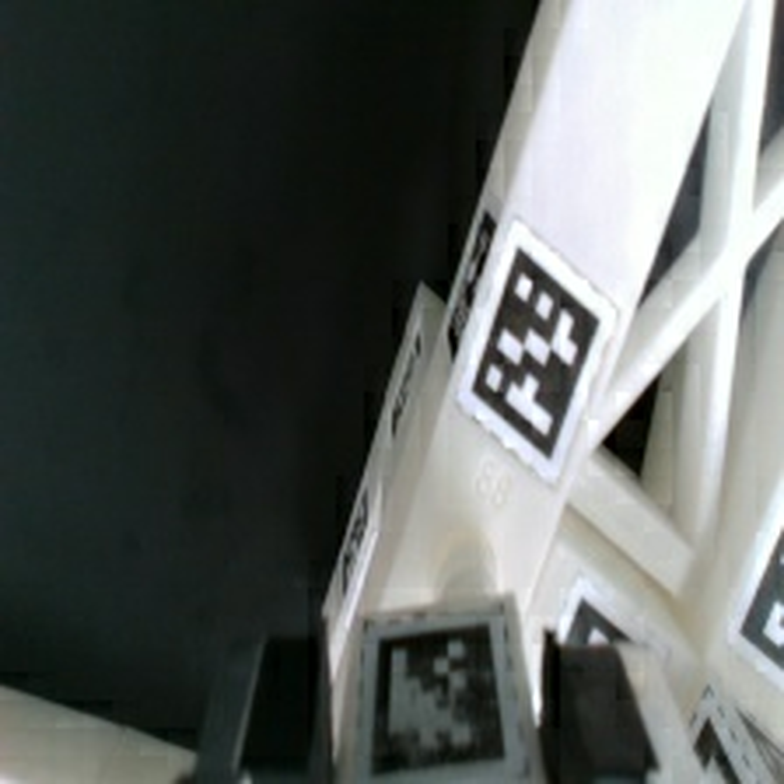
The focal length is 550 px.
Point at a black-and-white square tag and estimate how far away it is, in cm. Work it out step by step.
Position in the image: (544, 334)
Endpoints: (479, 333), (594, 374)
Apparent size = √((594 - 479)² + (374 - 333)²) = 122 px
True size ≈ 2.6 cm
Depth = focal length × true size / apparent size = 550 × 2.6 / 122 = 11.7 cm
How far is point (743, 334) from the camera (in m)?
0.14
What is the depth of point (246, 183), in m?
0.21
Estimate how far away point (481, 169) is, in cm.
20.9
